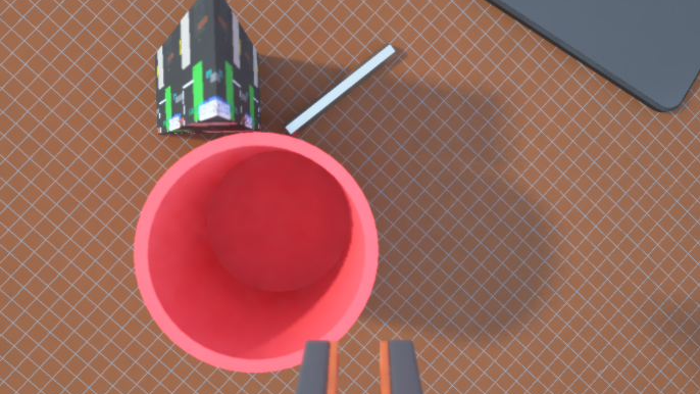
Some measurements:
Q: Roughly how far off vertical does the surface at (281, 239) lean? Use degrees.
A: 90 degrees.
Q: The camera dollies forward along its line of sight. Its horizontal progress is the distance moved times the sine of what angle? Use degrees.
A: 5 degrees.
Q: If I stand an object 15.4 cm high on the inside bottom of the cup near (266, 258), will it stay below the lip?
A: No.
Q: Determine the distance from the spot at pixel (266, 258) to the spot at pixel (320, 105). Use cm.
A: 8.6 cm.
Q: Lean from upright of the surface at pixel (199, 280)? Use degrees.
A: 1 degree.
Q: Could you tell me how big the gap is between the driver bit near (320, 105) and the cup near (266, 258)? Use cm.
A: 0.3 cm.
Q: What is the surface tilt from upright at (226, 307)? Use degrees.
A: 0 degrees.
